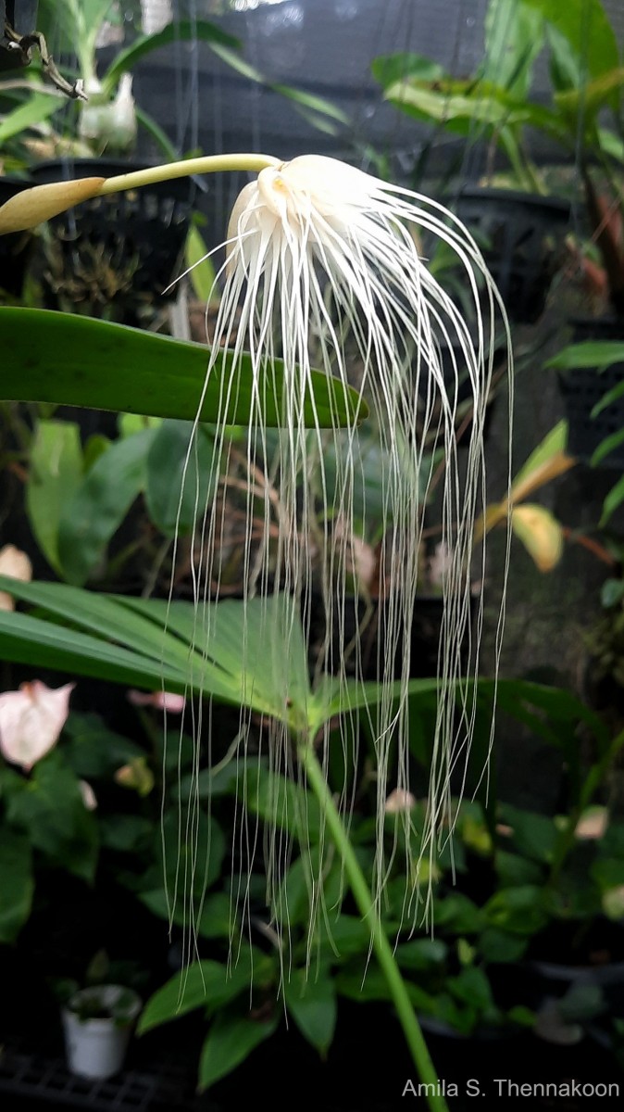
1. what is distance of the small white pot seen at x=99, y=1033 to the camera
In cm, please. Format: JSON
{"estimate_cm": 108.7}
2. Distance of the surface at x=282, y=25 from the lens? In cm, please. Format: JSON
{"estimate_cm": 114.3}
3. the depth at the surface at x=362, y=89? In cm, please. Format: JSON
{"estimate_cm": 113.4}
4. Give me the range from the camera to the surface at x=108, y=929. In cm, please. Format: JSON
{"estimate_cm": 120.4}
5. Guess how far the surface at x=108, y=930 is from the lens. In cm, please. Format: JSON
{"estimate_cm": 120.6}
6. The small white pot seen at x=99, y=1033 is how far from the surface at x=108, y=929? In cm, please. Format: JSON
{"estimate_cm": 13.1}
